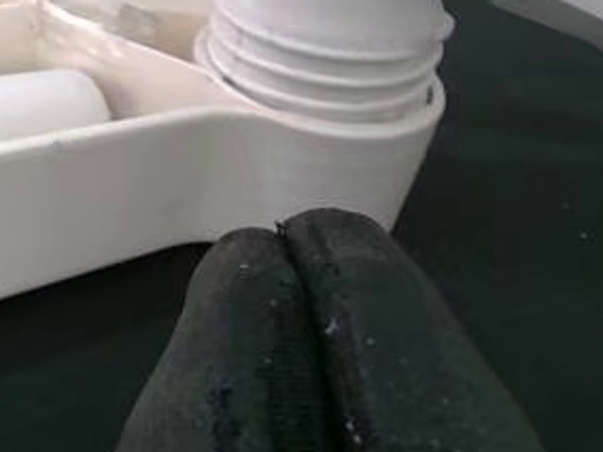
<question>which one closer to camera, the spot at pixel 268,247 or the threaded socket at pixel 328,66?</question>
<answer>spot at pixel 268,247</answer>
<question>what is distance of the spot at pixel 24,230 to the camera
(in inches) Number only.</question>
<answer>6</answer>
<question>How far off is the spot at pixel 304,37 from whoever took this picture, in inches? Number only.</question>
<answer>7</answer>
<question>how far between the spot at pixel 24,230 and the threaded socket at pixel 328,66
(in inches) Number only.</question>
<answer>3</answer>
